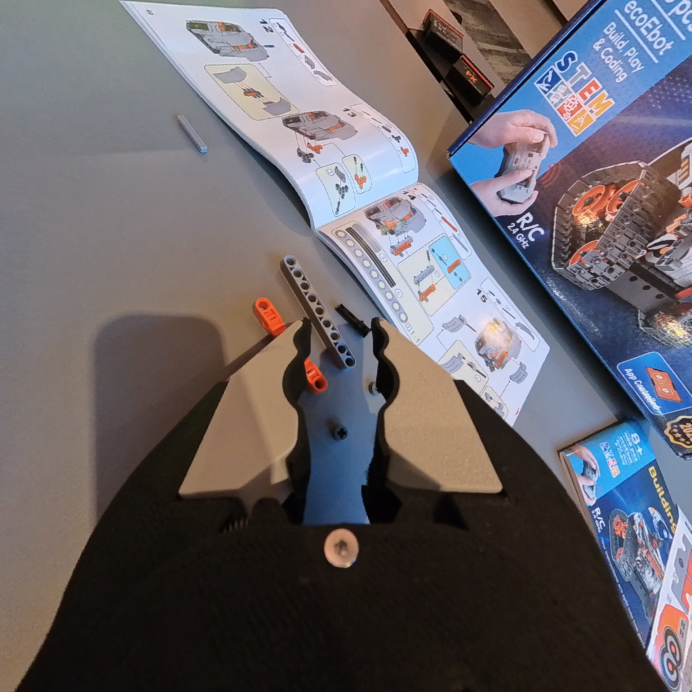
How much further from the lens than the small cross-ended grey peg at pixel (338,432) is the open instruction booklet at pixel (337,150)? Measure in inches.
1.8
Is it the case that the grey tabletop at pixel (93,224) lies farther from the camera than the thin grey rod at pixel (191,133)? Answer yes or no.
No.
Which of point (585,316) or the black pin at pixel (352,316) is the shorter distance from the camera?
black pin at pixel (352,316)
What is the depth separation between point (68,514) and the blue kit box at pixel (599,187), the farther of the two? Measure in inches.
4.3
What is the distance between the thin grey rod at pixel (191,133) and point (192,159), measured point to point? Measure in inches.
0.6
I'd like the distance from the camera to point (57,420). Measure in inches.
4.1
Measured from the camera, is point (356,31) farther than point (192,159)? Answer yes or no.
Yes.
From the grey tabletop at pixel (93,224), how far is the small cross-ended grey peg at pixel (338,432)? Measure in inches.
5.9
